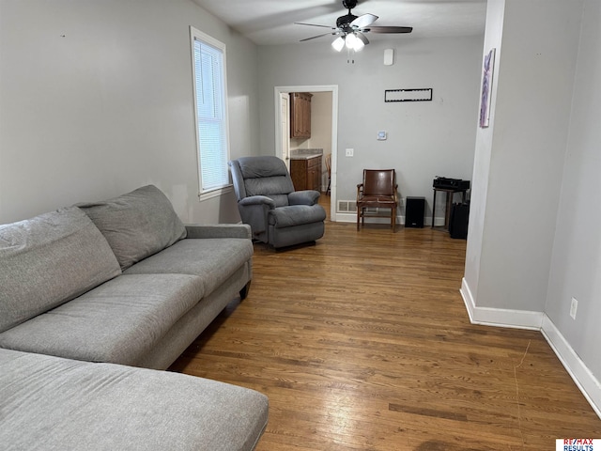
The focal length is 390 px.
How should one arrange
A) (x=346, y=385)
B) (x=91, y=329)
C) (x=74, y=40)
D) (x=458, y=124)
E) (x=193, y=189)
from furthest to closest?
(x=458, y=124) > (x=193, y=189) > (x=74, y=40) > (x=346, y=385) > (x=91, y=329)

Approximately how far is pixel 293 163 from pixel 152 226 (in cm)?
511

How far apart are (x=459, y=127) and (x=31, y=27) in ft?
16.5

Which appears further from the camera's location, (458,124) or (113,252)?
(458,124)

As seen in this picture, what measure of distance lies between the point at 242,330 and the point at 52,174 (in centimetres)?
156

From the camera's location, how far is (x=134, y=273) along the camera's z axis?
2.29m

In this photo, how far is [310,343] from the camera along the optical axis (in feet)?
8.21

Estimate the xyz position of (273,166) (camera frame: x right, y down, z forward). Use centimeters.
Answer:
(-35, -76, 505)

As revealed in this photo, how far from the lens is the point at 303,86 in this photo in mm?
5789

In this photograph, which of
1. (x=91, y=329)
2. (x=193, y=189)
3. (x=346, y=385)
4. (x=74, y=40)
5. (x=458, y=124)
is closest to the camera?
(x=91, y=329)

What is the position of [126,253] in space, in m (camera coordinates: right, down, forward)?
(-1.07, 0.17, 2.39)

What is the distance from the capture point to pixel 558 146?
2.42 meters

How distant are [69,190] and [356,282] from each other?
2.38 m

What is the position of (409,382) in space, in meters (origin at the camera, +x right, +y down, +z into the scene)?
(0.59, 0.85, 2.09)

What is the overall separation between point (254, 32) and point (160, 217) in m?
3.38

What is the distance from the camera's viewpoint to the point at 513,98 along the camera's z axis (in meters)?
2.44

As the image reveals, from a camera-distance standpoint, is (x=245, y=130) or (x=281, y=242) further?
(x=245, y=130)

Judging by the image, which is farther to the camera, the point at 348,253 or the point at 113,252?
the point at 348,253

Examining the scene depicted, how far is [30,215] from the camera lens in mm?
2256

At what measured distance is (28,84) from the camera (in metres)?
2.19

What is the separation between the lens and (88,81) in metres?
2.63

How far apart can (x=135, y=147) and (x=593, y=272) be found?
10.5 ft

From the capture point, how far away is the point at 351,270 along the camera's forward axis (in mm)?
3875
